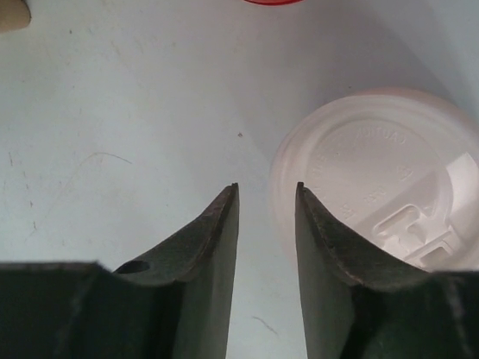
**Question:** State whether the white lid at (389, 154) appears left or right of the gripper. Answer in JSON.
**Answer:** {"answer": "right"}

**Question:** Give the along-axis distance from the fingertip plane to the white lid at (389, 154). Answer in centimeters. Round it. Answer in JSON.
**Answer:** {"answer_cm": 2}

